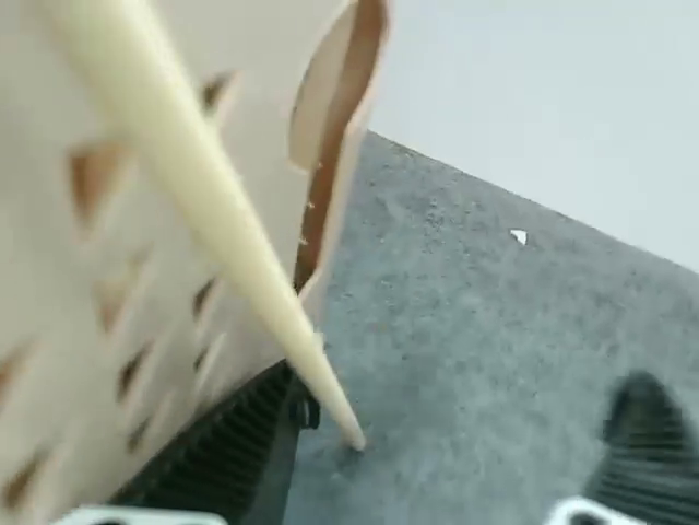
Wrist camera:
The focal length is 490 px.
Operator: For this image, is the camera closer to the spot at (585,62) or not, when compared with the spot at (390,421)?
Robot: nope
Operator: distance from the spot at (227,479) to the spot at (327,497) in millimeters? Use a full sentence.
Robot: distance from the spot at (227,479) to the spot at (327,497) is roughly 80 millimeters
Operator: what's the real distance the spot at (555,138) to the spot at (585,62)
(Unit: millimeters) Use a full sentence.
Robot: The distance separating the spot at (555,138) and the spot at (585,62) is roughly 45 millimeters.
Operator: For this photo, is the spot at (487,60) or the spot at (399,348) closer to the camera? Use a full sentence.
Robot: In the depth comparison of the spot at (487,60) and the spot at (399,348), the closer one is the spot at (399,348).
